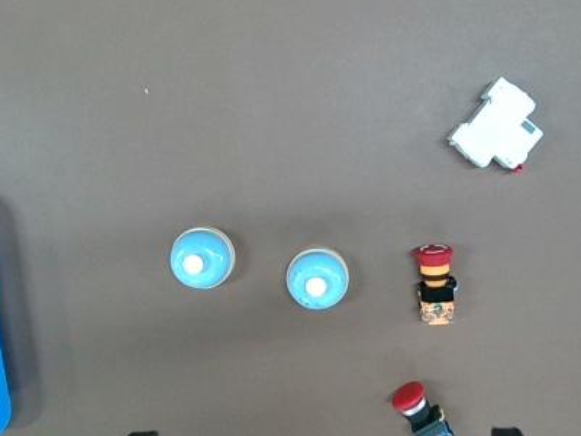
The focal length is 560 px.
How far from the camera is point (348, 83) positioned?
21.94 inches

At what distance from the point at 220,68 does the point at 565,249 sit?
0.40 metres

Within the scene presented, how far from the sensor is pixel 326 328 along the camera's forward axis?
1.946 ft

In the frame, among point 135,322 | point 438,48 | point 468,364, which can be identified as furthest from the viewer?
point 135,322

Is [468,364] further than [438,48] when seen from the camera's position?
Yes

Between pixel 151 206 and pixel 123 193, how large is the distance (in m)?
0.03

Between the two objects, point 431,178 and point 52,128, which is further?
point 52,128

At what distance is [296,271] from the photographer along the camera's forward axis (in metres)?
0.56

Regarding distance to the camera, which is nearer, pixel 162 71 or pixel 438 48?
pixel 438 48

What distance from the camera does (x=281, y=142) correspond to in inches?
22.63

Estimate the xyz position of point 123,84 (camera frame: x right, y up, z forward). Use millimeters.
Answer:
(-164, 133, 589)

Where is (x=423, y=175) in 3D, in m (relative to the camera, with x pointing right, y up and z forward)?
(0.135, 0.043, 0.558)

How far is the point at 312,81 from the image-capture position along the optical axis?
0.56 metres

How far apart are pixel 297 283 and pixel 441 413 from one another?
20.8 centimetres

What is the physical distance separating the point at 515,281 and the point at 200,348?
34.2cm

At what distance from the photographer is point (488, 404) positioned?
579 mm

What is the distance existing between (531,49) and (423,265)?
23.7 cm

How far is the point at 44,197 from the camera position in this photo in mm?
616

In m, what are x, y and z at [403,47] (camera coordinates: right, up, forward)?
(0.111, 0.168, 0.545)

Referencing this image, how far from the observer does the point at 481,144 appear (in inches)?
20.28

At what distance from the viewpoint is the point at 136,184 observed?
23.67 inches

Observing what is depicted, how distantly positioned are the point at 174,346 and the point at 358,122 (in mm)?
309

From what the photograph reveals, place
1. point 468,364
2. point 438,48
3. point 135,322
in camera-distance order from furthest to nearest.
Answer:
point 135,322 > point 468,364 > point 438,48
